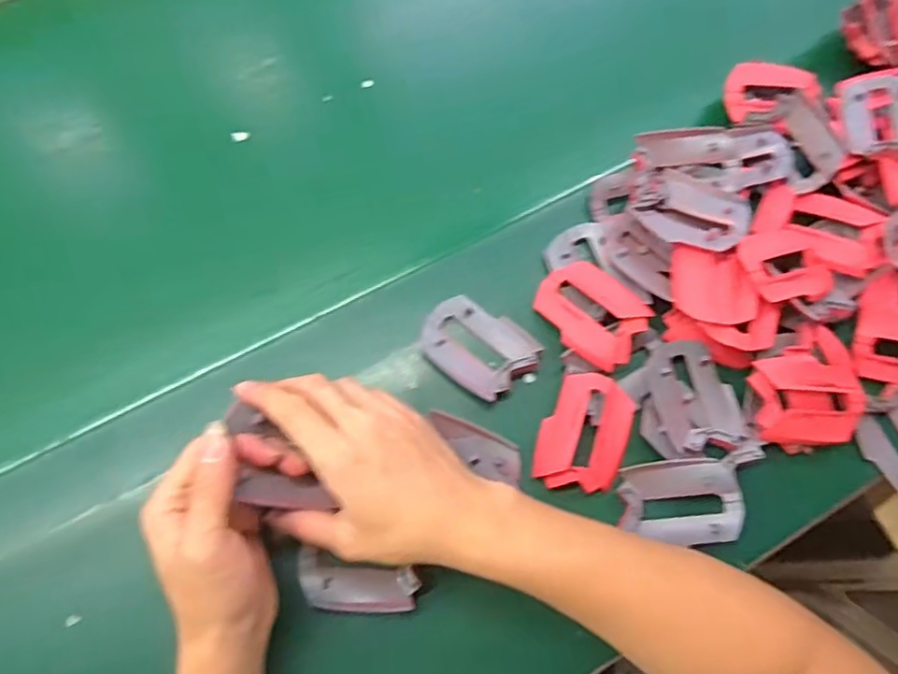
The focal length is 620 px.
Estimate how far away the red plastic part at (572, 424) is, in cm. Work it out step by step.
Edge pixels: (596, 372), (558, 489)
Physical size ≈ 8.5 cm
Size in the image = sqrt((596 - 558)^2 + (489 - 372)^2) = 123 px
Distance = focal length * physical size / size in the image = 620 * 8.5 / 123 = 42.8 cm
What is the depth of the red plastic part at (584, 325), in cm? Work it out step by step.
Edge pixels: (539, 284), (633, 348)
Physical size ≈ 8.3 cm
Size in the image = sqrt((633 - 539)^2 + (348 - 284)^2) = 114 px
Distance = focal length * physical size / size in the image = 620 * 8.3 / 114 = 45.1 cm
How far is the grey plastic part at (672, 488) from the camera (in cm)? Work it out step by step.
Edge pixels: (621, 499), (744, 499)
Physical size ≈ 8.4 cm
Size in the image = 744 - 621 = 123 px
Distance = focal length * physical size / size in the image = 620 * 8.4 / 123 = 42.3 cm
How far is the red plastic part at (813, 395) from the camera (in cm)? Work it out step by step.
Edge pixels: (755, 397), (866, 398)
Physical size ≈ 7.8 cm
Size in the image = sqrt((866 - 755)^2 + (398 - 397)^2) = 111 px
Distance = focal length * physical size / size in the image = 620 * 7.8 / 111 = 43.6 cm
